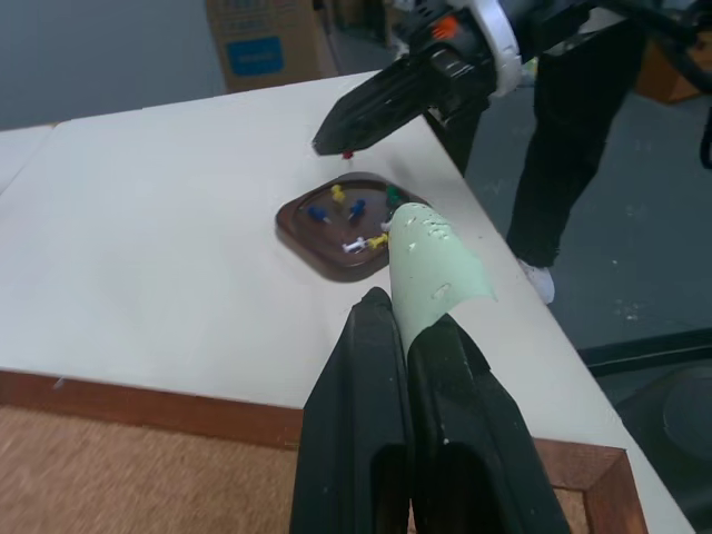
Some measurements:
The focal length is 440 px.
**How far from the surface at (424, 168) is the surface at (405, 309)?
A. 18.5 centimetres
B. 29.0 centimetres**
B.

**Along the viewing direction, how far away is the surface at (490, 45)?
A. 21.3 centimetres
B. 11.5 centimetres
C. 6.2 centimetres**
A.

**The surface at (561, 493) closer than the surface at (405, 309)?
A. No
B. Yes**
A.

**Camera-to-surface at (424, 75) range?
A. 22.5 centimetres
B. 13.2 centimetres
C. 7.7 centimetres**
A.

**Tell which is farther away: the surface at (334, 127) or the surface at (424, 168).
A. the surface at (424, 168)
B. the surface at (334, 127)**
A.

**what's the real distance the surface at (561, 493) to the surface at (424, 75)
A. 85.6 centimetres
B. 41.1 centimetres
C. 19.7 centimetres**
C.

